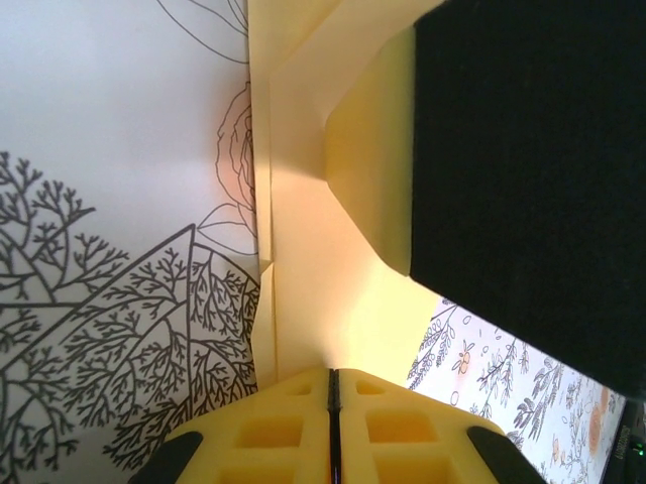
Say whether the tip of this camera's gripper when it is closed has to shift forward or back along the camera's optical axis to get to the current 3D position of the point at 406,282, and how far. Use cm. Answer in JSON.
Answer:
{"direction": "forward", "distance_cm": 3.0}

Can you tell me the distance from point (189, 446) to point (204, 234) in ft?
0.125

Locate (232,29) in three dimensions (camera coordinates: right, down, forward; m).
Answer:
(-0.020, -0.045, 0.083)

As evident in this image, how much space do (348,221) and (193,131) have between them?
1.82 inches

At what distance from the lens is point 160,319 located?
7.2 cm

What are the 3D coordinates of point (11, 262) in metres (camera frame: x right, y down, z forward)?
(-0.046, 0.003, 0.057)

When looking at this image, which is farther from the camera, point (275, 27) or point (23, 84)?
point (275, 27)

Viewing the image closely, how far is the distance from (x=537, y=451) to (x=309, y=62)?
9.35 inches

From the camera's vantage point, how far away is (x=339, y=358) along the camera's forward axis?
4.15 inches

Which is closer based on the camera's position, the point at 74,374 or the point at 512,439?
the point at 74,374

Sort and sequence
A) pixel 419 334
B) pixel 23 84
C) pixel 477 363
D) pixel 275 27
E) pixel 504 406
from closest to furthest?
1. pixel 23 84
2. pixel 275 27
3. pixel 419 334
4. pixel 477 363
5. pixel 504 406

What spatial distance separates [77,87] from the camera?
0.063 meters

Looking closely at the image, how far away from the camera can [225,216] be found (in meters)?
0.082

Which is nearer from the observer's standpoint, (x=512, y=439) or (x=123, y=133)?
(x=123, y=133)

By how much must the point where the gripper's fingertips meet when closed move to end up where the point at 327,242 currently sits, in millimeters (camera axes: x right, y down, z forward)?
(-2, -34, 7)

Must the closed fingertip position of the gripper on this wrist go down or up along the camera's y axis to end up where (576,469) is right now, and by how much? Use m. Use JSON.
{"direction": "down", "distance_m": 0.127}

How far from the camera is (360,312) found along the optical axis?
0.362ft

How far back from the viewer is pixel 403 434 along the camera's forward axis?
71mm

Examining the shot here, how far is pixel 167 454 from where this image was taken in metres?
0.058

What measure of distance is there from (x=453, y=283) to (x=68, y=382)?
62 millimetres

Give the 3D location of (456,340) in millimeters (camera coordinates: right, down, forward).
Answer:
(50, 38, 151)

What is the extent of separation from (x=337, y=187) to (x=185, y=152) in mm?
33

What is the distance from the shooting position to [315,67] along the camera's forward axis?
98 millimetres

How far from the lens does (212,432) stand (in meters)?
0.063

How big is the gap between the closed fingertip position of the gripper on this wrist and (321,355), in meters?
0.009

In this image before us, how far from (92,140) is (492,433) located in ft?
0.263

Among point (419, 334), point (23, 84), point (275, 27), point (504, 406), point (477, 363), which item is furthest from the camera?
point (504, 406)
